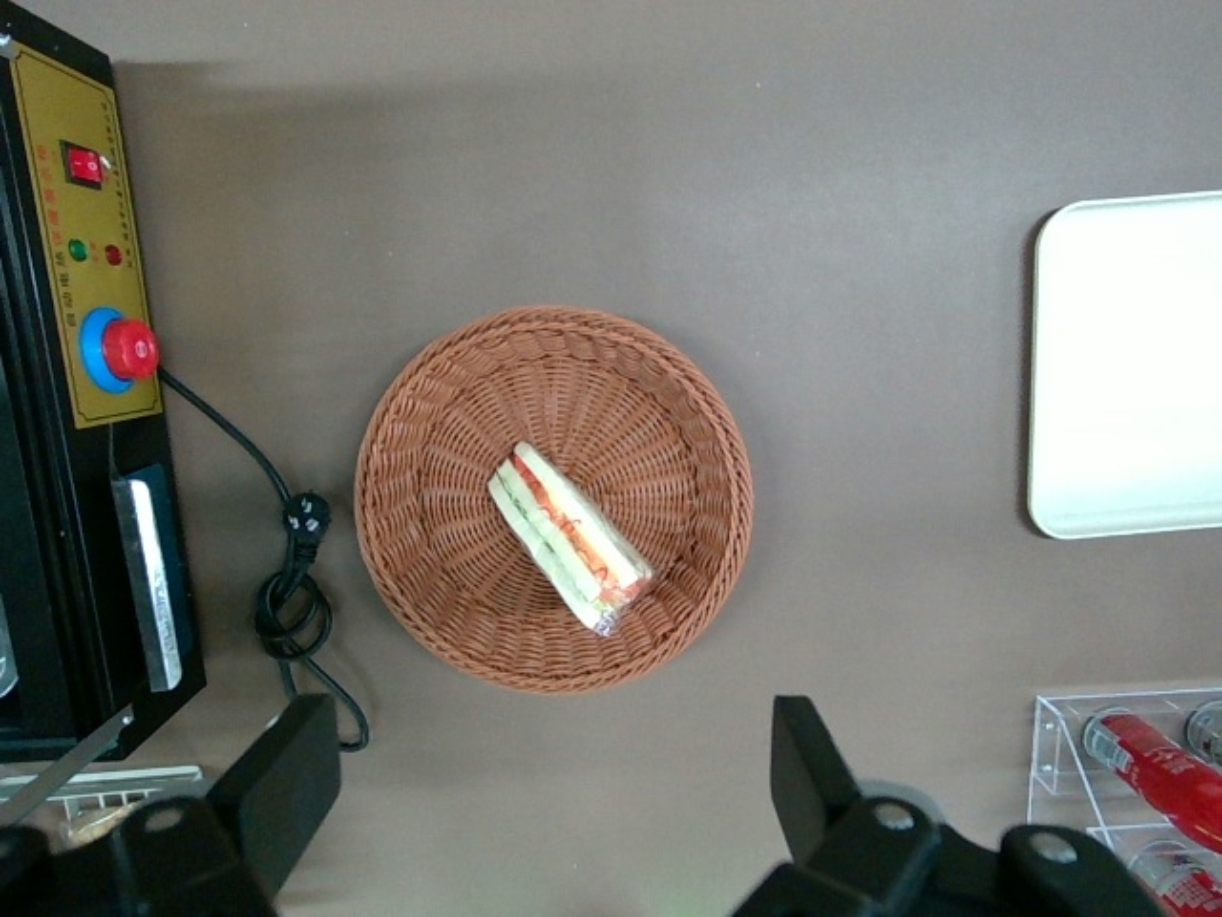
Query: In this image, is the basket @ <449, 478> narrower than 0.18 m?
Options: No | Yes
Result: No
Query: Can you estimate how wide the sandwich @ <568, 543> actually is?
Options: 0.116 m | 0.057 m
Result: 0.057 m
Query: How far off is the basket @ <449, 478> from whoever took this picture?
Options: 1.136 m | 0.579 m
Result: 0.579 m
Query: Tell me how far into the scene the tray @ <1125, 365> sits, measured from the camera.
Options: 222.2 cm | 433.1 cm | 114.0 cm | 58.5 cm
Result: 58.5 cm
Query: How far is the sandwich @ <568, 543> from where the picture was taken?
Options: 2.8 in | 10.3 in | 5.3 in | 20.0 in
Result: 20.0 in
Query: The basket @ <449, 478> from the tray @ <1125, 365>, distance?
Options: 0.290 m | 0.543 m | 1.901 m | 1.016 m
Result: 0.543 m
